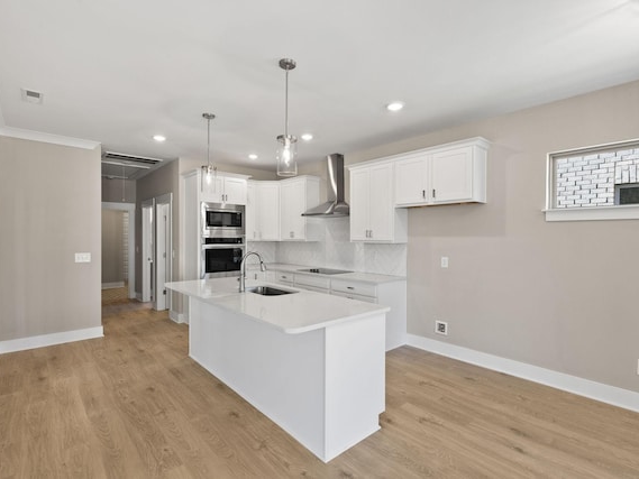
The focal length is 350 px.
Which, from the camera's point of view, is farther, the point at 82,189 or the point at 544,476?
the point at 82,189

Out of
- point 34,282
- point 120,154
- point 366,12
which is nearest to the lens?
point 366,12

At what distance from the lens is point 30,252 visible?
163 inches

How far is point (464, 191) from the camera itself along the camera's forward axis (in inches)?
139

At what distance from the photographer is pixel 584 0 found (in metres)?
1.84

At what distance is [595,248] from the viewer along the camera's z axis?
2.95m

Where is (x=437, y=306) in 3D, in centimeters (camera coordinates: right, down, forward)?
(138, 78, 406)

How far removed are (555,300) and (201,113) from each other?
149 inches

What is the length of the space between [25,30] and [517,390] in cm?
450

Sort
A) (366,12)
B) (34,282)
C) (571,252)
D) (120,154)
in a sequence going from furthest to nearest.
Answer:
(120,154) → (34,282) → (571,252) → (366,12)

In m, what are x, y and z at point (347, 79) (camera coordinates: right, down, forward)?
(0.22, -1.26, 2.72)

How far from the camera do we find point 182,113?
3448mm

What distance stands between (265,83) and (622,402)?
3851 millimetres

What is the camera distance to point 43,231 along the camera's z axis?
13.9 ft

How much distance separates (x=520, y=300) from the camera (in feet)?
11.2

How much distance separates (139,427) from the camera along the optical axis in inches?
97.7

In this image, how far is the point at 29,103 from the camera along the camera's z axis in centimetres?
317

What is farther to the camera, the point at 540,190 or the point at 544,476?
the point at 540,190

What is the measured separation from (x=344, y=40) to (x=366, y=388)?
2.30 m

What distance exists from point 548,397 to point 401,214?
2310mm

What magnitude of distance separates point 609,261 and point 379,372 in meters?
2.15

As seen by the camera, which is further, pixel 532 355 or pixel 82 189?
pixel 82 189

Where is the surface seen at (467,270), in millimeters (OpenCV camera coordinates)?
(1612, 340, 3789)
